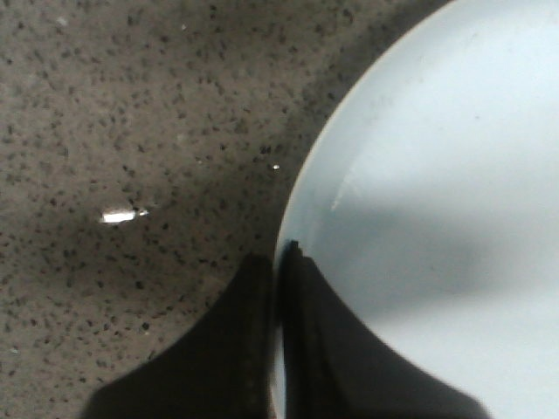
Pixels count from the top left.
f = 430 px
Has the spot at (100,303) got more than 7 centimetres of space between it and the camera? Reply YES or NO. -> YES.
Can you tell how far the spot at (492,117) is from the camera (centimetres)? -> ~13 centimetres.
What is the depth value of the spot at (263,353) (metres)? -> ~0.07 metres.
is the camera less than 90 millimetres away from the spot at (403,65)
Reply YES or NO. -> NO.
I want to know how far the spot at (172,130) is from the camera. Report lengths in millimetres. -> ~123 millimetres.
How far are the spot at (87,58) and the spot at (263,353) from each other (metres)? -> ~0.09 metres.
